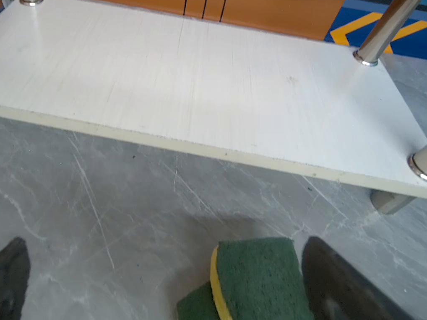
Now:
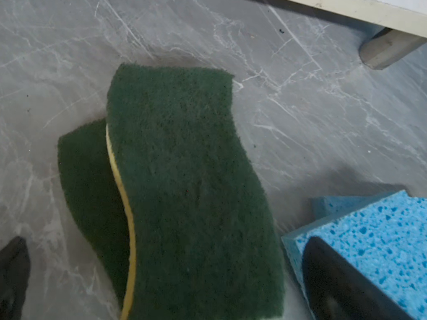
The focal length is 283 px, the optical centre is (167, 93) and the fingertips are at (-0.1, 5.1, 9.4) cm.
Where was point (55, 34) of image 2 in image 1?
[149, 209]
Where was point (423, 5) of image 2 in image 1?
[407, 176]
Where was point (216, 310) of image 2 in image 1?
out of view
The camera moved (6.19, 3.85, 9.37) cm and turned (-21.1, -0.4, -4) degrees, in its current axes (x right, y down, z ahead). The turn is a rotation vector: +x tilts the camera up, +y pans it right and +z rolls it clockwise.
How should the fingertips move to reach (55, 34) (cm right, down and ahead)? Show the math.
In image 1: (149, 209)
Lens distortion: small
Corrected for the turn = (149, 209) rotated by (21.1, 0.4, 4) degrees = (148, 98)
Shift in x = 148 - 55 = 93 px
Pixels from centre = 148 - 167 = -19 px
Depth = (focal length · move right - pixels from centre · move ahead) / shift = (283 · 6.19 - (-19) · 9.37) / 93 = (1751.77 - (-178.03)) / 93 = 1929.8 / 93 = 20.8 cm
Right of the camera ≈ -8.2 cm
Down from the camera ≈ -4.0 cm
Offset = (right, down, depth) - fingertips = (-8.2, -4.0, 20.8) - (-0.1, 5.1, 9.4) = (-8.1, -9.1, 11.4) cm
Between the fingers? no
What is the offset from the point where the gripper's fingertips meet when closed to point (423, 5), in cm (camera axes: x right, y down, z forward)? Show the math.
In image 1: (407, 176)
Lens distortion: small, but non-square pixels can throw off triangulation
Depth ≈ 16.8 cm
Right of the camera ≈ 15.3 cm
Down from the camera ≈ -4.9 cm
Offset = (right, down, depth) - fingertips = (15.3, -4.9, 16.8) - (-0.1, 5.1, 9.4) = (15.4, -10.0, 7.4) cm
Between the fingers? no
